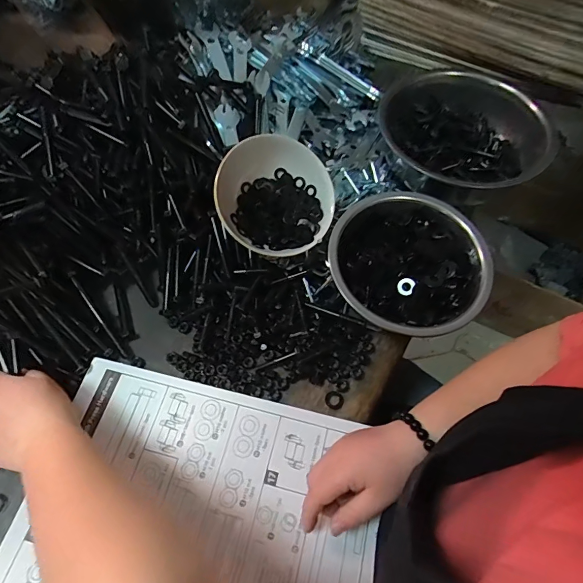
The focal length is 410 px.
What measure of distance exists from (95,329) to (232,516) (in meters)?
0.250

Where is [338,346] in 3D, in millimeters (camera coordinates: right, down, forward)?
(53, 62, 454)

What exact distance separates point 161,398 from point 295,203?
0.266m

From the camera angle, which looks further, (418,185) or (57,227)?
(418,185)

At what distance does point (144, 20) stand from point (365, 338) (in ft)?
1.922

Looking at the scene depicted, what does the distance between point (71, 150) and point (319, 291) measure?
13.05 inches

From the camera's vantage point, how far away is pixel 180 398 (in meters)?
0.428

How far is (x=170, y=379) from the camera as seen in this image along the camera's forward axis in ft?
1.432

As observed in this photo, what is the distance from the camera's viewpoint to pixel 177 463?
0.398 metres

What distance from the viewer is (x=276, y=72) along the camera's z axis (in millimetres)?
604

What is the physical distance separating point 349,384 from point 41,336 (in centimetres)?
33.3

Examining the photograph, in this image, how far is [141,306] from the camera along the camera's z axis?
19.23 inches

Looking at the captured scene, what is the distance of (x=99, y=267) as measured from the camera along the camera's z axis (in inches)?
19.13

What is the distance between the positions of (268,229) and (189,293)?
0.400ft

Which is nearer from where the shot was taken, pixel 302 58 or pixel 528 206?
pixel 302 58

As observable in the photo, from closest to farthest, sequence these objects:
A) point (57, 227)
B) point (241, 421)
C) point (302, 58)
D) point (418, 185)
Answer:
point (241, 421) → point (57, 227) → point (418, 185) → point (302, 58)

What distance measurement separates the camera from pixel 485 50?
0.637m

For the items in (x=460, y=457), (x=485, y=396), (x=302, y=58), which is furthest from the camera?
(x=302, y=58)

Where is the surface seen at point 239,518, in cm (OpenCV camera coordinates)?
(-4.8, 21.1, 37.6)

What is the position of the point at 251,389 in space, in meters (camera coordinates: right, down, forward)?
(-0.043, 0.106, 0.440)

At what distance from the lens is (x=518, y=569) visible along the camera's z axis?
0.208m

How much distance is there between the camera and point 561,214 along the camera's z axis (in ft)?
3.936

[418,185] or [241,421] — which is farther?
[418,185]
